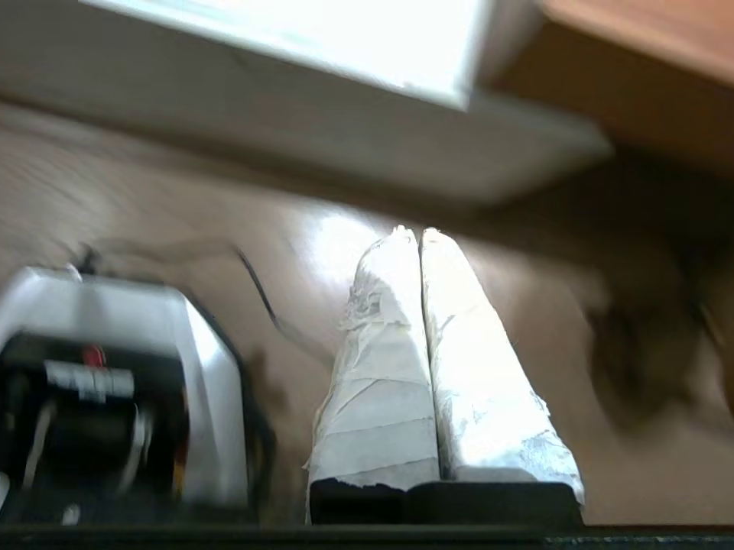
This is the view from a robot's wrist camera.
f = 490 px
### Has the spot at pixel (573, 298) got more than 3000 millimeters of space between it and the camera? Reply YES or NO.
NO.

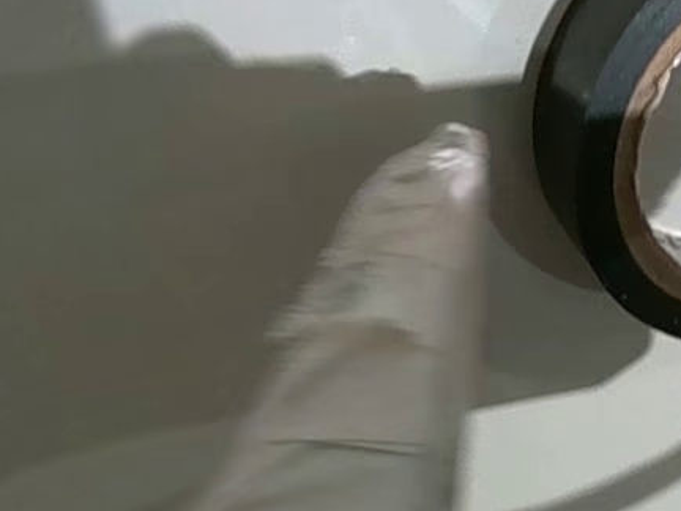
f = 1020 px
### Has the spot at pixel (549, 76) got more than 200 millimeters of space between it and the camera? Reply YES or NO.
NO.

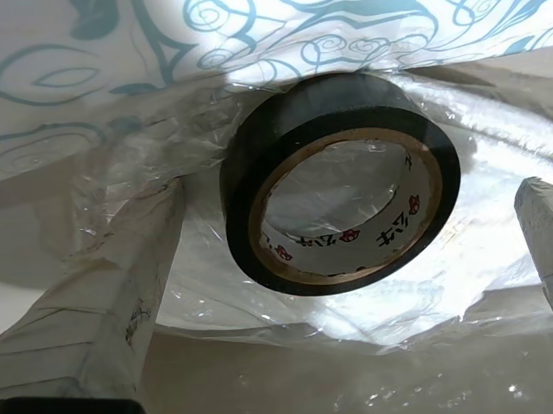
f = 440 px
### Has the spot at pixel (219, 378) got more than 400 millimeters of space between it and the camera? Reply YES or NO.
NO.

